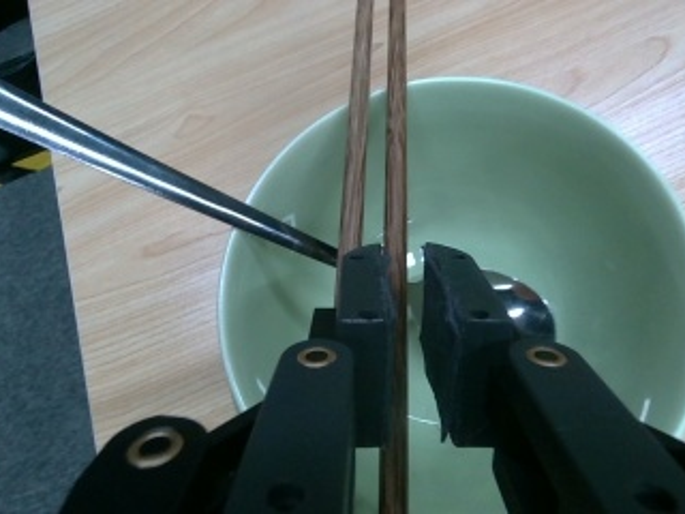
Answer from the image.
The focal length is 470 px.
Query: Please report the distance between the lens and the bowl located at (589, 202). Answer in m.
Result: 0.135 m
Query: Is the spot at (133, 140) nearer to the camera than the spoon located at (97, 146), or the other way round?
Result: the spoon located at (97, 146)
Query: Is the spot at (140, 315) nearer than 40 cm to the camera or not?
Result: yes
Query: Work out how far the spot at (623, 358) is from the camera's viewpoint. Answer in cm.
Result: 12.4 cm
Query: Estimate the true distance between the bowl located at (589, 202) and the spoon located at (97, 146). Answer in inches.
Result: 5.3 in
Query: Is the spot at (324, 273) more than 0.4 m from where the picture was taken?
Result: no
